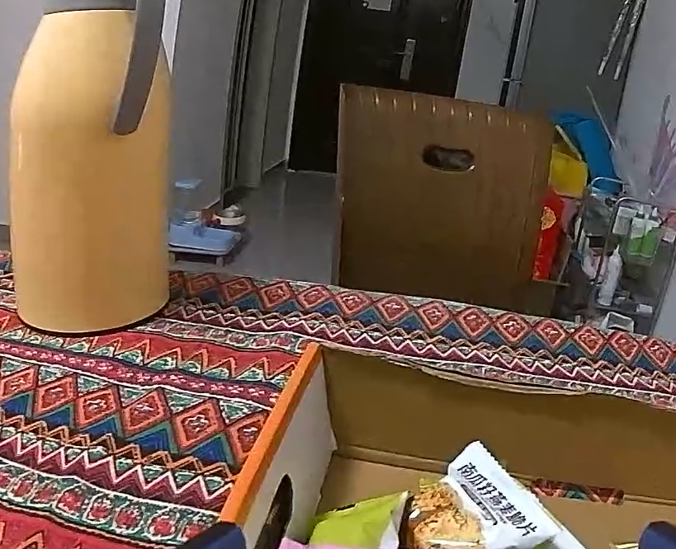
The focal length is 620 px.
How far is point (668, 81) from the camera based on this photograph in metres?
2.099

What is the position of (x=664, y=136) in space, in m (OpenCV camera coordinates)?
(1.195, -0.565, 2.057)

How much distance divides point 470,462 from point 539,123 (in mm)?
932

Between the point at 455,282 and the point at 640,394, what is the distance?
2.175 ft

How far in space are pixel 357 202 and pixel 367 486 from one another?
2.509 feet

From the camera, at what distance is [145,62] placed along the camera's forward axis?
38.9cm

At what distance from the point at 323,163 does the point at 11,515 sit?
4.612 meters

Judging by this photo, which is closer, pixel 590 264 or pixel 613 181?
pixel 590 264

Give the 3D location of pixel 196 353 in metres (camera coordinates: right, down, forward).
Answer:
(-0.105, 0.055, 0.446)

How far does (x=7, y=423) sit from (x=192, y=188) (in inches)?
108.33

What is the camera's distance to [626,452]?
311 mm

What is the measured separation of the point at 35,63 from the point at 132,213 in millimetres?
144

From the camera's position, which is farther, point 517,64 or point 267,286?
point 517,64

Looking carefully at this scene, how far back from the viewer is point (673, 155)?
195.2 centimetres

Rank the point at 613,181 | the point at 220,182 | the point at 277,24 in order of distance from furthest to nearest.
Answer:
the point at 277,24 → the point at 220,182 → the point at 613,181

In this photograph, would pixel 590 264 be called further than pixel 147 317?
Yes

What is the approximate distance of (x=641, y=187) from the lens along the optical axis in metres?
2.230

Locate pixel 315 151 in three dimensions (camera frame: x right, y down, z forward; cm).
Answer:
(-19.0, -96.1, 475.3)

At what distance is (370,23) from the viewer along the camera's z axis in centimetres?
440.5

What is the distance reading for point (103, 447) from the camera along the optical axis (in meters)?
0.328

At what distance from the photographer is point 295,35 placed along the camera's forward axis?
171.81 inches

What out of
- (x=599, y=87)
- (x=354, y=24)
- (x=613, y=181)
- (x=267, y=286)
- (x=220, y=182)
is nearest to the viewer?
(x=267, y=286)

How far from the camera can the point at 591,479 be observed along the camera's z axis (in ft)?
1.053
